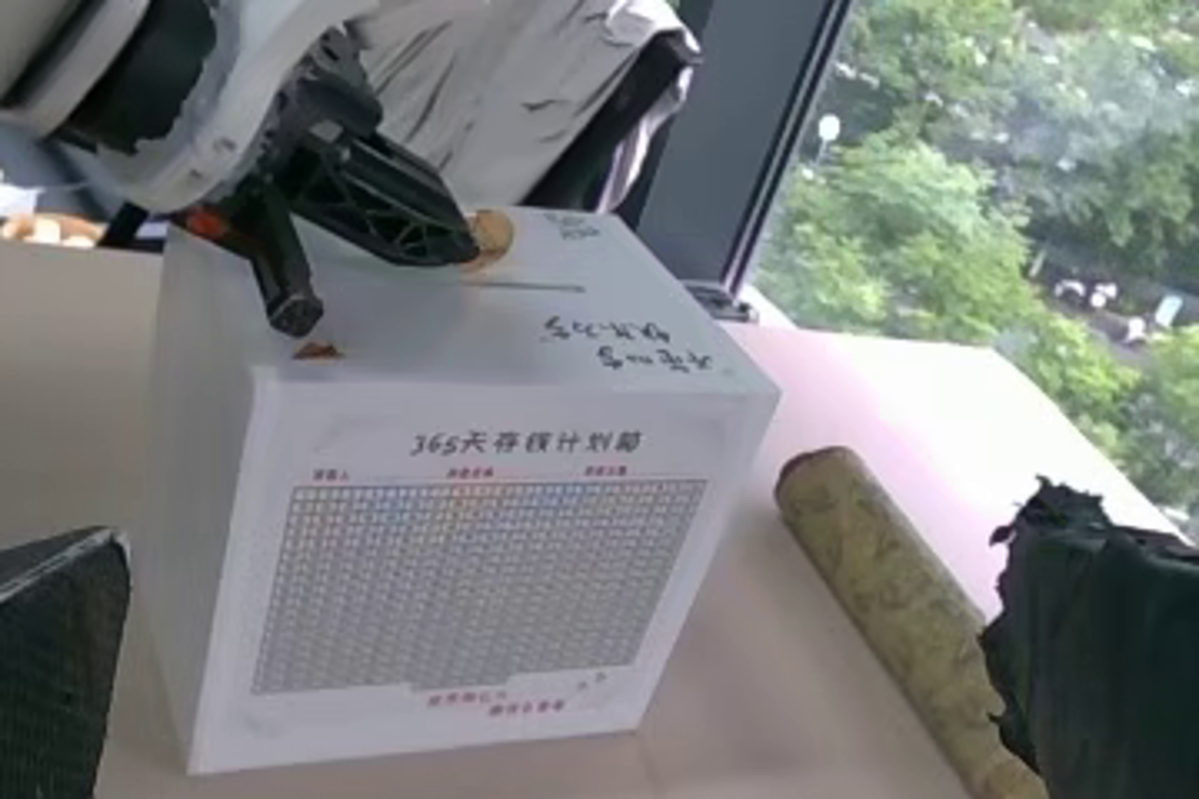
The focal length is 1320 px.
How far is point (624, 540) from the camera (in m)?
0.390
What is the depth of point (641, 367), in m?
0.376
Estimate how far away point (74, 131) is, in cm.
31.4
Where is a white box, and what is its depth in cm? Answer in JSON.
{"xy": [434, 537], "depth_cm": 36.8}
